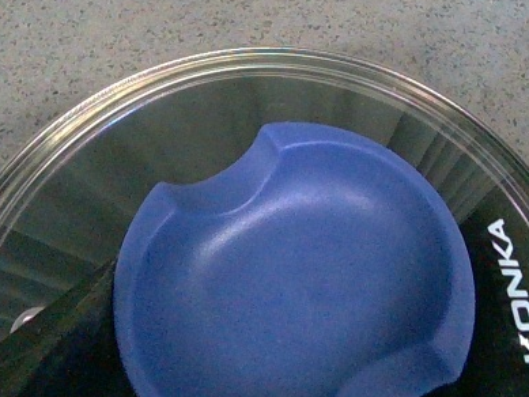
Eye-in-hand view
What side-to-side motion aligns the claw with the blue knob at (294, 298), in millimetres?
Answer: left 11
